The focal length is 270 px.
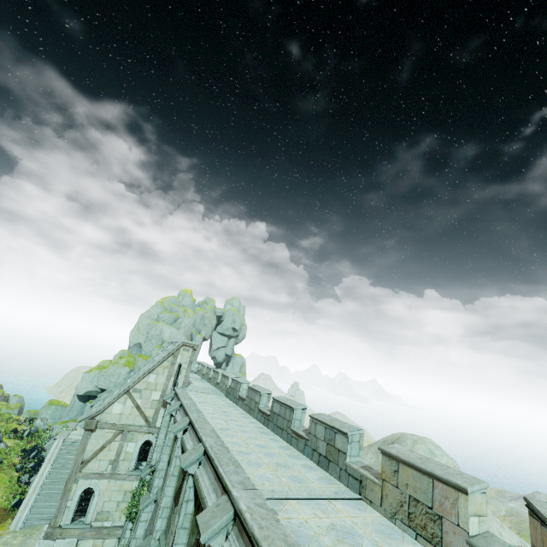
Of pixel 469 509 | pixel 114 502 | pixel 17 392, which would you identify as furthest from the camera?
pixel 17 392

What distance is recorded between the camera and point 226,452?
8.55 meters

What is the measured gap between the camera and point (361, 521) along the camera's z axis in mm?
6328

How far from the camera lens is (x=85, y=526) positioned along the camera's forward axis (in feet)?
53.5

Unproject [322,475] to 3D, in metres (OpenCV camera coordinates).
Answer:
(1.54, 6.34, 8.58)

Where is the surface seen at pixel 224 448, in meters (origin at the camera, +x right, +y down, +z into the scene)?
(-1.60, 5.68, 8.89)

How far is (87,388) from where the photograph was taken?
30.9 meters

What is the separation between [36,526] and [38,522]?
246mm

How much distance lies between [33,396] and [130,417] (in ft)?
269

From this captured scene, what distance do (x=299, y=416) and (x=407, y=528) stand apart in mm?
5903

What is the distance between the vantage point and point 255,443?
10.6 meters

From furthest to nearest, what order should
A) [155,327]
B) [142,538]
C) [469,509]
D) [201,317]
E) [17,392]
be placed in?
[17,392]
[201,317]
[155,327]
[142,538]
[469,509]

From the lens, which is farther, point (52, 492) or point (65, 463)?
point (65, 463)

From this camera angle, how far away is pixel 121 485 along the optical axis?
689 inches

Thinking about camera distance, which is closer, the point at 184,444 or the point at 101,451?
the point at 184,444

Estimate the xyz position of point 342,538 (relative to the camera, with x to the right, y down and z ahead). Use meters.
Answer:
(1.39, 5.35, 5.51)

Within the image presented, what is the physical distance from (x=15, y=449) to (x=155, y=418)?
769 inches

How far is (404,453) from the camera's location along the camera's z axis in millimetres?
7012

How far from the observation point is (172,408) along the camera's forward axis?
1554 centimetres

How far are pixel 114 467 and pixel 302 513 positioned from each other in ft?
56.3

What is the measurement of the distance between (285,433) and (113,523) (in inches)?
568

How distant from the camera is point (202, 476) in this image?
8547mm
